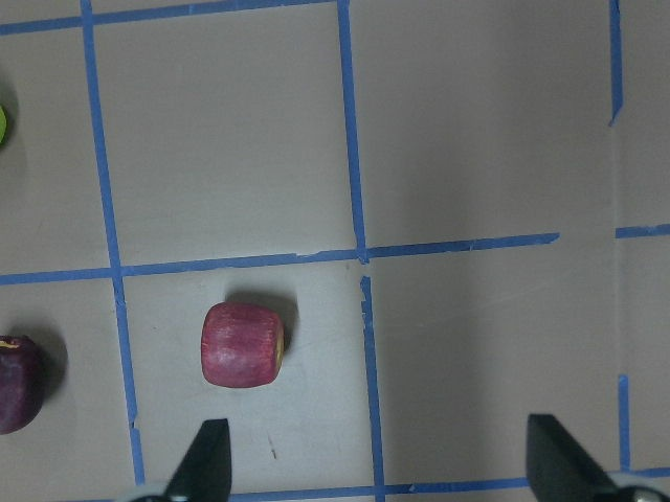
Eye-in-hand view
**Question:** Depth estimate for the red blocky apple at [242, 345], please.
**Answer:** roughly 16.0 inches

